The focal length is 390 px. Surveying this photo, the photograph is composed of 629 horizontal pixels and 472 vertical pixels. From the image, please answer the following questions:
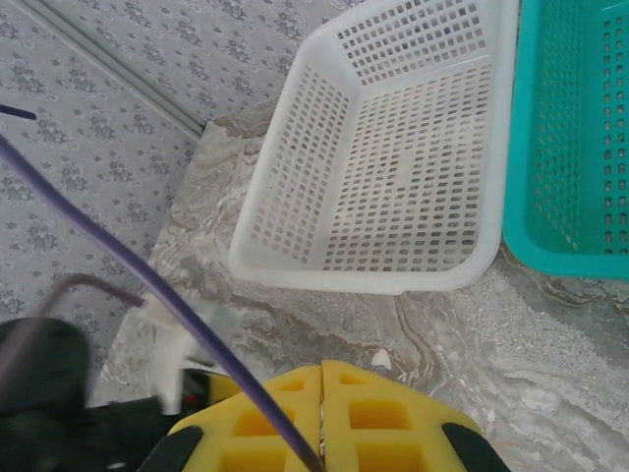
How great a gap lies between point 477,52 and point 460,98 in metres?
0.059

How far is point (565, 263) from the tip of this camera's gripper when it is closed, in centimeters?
18.3

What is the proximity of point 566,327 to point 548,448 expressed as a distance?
3.40 inches

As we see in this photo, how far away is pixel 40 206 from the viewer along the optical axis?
648mm

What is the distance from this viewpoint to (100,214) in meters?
0.723

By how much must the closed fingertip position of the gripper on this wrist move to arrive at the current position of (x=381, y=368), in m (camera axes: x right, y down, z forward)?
(0.061, 0.089, 0.267)

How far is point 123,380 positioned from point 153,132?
49.4 centimetres

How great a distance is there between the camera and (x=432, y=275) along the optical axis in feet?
0.837

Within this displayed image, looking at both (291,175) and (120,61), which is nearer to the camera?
(291,175)

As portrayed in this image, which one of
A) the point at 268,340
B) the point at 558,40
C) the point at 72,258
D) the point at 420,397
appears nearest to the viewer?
the point at 420,397

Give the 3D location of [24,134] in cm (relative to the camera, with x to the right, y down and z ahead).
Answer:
(-48.6, -17.0, 63.2)

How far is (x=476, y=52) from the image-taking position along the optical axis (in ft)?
1.433

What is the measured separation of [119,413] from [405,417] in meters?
0.239

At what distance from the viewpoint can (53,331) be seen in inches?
7.97

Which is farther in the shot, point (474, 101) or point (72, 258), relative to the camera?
point (72, 258)

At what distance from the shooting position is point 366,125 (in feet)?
1.671

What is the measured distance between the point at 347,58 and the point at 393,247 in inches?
10.72

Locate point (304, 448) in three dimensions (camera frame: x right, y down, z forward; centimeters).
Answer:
(-0.2, 3.2, 5.7)

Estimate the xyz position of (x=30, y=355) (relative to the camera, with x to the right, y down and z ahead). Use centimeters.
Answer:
(-14.0, 5.9, 18.7)

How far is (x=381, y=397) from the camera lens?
7.2 centimetres

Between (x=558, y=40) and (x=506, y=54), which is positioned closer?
(x=506, y=54)

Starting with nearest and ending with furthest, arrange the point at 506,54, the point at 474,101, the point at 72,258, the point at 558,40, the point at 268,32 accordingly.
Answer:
the point at 506,54 < the point at 558,40 < the point at 474,101 < the point at 268,32 < the point at 72,258

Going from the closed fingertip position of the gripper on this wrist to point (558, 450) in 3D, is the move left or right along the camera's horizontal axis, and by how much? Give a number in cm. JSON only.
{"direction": "right", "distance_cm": 16.5}

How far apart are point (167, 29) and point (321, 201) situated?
43.0 centimetres

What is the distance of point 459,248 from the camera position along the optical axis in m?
0.359

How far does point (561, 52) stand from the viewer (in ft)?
1.052

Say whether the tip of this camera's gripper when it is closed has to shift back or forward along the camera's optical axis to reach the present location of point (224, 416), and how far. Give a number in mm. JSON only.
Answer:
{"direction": "back", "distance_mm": 26}
